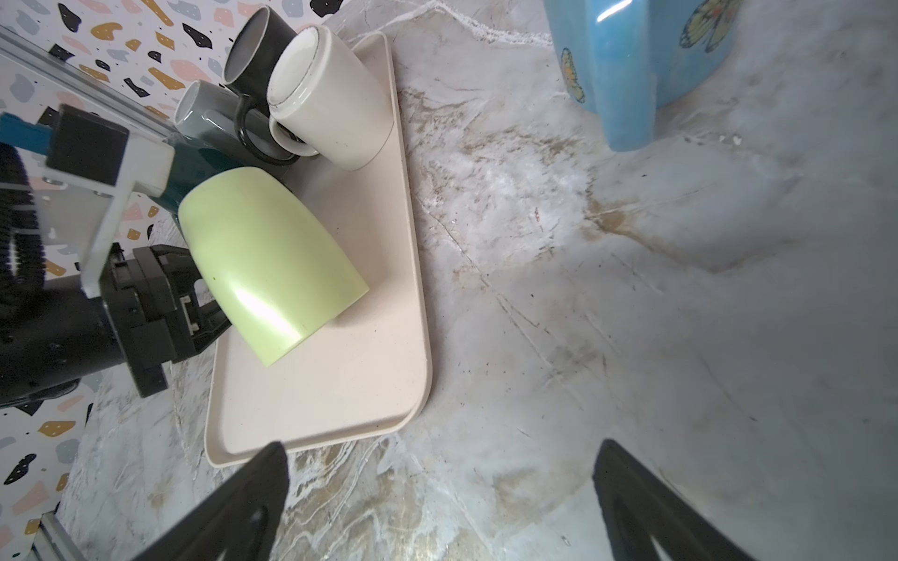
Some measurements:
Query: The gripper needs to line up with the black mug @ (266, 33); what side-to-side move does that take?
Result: Left 0.157 meters
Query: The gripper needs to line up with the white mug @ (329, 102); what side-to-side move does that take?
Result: Left 0.093 meters
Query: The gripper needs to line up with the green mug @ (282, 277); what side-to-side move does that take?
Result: Left 0.094 meters
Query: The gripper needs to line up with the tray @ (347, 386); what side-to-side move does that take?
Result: Left 0.075 meters
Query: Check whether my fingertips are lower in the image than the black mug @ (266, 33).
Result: Yes
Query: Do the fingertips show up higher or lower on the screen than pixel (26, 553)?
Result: Higher
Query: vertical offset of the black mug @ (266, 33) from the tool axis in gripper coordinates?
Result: Up 0.144 meters
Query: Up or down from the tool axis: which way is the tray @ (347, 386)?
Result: Down
